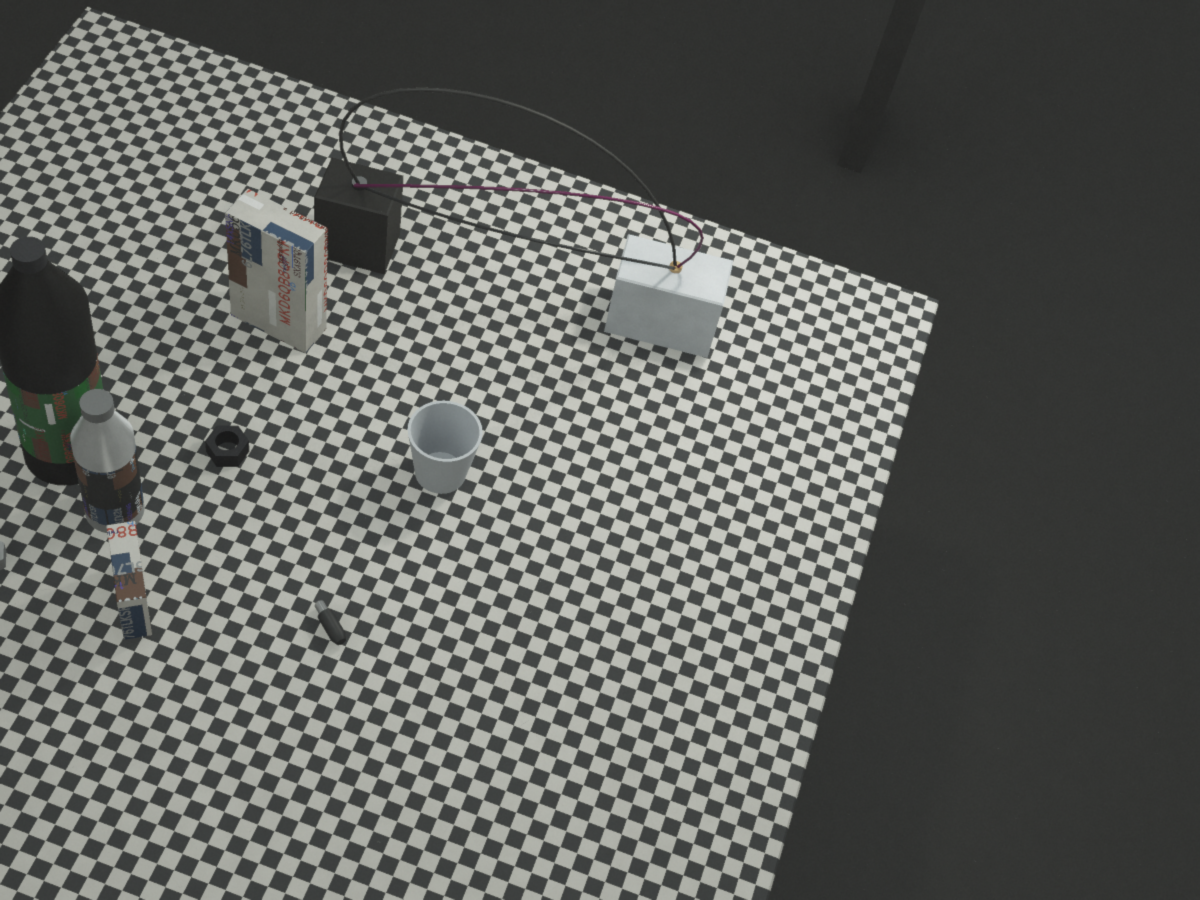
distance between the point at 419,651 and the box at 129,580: 0.29 metres
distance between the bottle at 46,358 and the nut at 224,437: 0.26 metres
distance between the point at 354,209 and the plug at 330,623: 0.48 metres
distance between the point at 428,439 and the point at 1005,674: 1.09 metres
